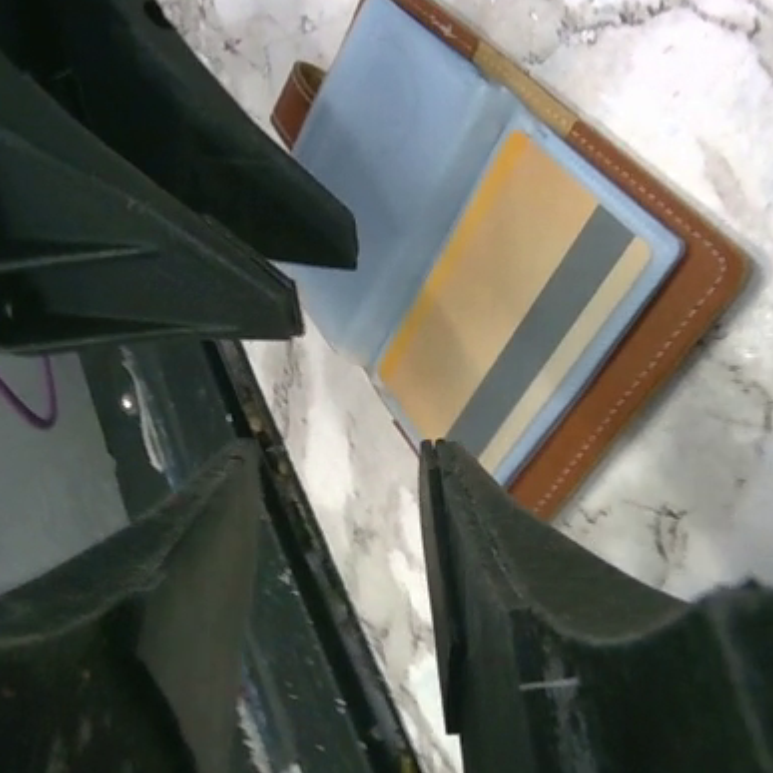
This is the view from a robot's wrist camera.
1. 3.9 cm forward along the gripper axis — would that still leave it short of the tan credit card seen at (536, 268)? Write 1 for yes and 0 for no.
1
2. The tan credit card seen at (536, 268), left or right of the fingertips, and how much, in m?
Right by 0.046 m.
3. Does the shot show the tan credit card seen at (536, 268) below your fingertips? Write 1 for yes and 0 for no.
0.
